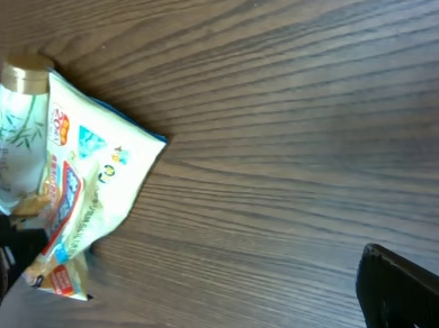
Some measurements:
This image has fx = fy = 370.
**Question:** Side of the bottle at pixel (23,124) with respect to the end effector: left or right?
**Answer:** Left

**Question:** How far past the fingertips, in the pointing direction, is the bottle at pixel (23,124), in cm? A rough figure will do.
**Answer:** 26 cm

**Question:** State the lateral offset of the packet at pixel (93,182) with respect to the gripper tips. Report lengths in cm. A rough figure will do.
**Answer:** 8 cm to the left

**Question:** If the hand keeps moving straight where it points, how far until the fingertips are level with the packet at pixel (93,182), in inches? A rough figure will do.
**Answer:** 8 in

